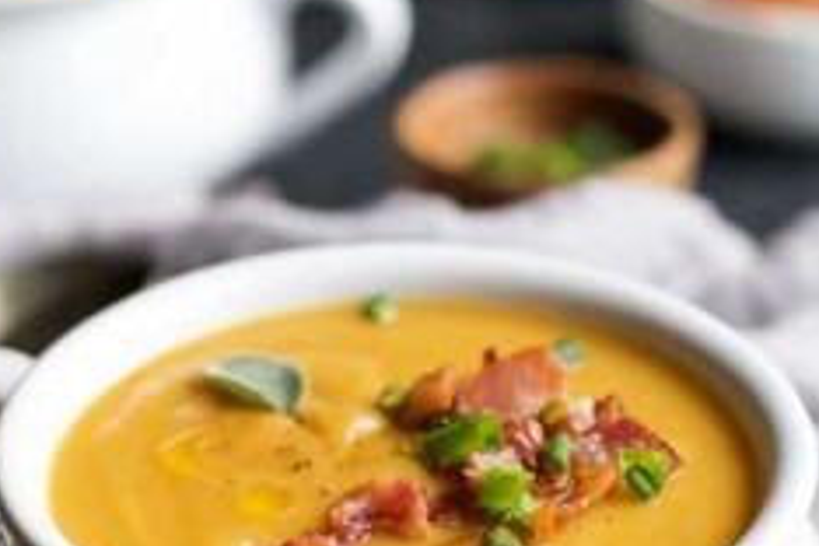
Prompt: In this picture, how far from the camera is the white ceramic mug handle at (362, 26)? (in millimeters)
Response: 931 millimeters

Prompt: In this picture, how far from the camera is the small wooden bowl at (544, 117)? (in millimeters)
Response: 951 millimeters

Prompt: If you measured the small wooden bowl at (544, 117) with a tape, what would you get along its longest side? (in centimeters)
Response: 6.7 centimeters

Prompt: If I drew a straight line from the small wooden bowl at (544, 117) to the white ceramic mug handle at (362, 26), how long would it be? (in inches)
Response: 1.9 inches

